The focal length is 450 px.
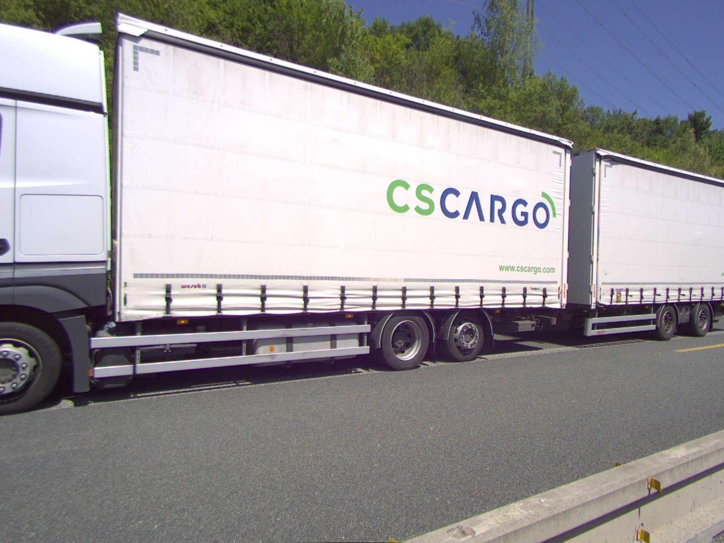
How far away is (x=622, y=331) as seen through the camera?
1152cm

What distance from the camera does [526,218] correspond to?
26.7 ft

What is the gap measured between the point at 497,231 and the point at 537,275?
4.28 ft

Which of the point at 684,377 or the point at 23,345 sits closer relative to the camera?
the point at 23,345

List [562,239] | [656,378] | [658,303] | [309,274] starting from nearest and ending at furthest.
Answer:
[309,274] < [656,378] < [562,239] < [658,303]

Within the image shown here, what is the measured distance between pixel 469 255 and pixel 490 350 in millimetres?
1951

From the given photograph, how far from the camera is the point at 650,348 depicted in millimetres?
8967

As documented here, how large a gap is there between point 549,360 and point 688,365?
2306mm

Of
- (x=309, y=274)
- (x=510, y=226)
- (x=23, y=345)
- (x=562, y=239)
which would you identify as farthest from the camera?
(x=562, y=239)

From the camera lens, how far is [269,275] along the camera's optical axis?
5.63 metres

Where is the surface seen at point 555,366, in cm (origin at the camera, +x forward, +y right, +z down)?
(715, 311, 146)

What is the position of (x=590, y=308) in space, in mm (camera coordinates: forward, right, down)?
(10299, 5276, 811)

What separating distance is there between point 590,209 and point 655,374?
12.2 ft

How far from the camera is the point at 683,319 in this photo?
11.6 m

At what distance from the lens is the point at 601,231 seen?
32.7ft

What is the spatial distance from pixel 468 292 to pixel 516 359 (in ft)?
4.59

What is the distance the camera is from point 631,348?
9107 millimetres

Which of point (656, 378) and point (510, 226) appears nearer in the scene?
point (656, 378)

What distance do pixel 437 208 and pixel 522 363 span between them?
2856mm

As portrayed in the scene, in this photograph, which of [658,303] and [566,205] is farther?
[658,303]

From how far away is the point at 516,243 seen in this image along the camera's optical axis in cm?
801

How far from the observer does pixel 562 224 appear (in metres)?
8.69

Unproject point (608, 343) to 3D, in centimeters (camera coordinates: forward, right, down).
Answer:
(956, 528, 148)
